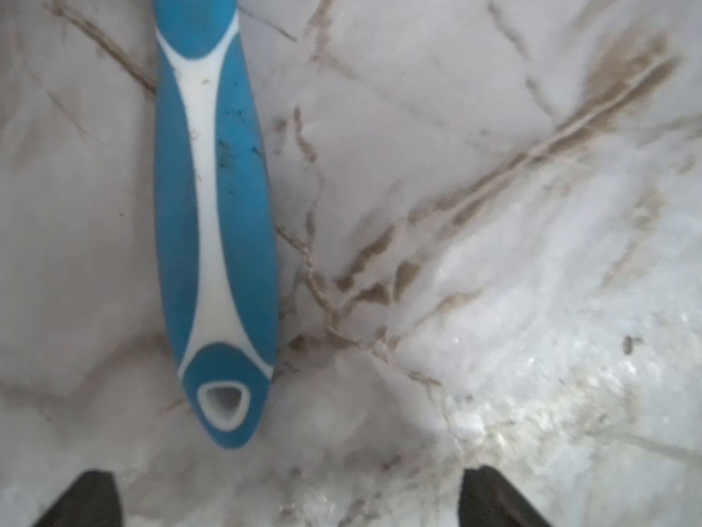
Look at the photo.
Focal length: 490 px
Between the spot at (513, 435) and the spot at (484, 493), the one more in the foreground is the spot at (484, 493).
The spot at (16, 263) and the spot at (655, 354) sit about 14.0 cm from each other.
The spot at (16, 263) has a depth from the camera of 10.2 cm.
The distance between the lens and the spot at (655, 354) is 11.5 cm.
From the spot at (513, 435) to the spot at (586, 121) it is 6.5 cm.
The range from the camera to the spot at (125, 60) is 9.5 cm.
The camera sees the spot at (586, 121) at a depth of 10.4 cm.
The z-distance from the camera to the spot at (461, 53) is 9.9 cm.
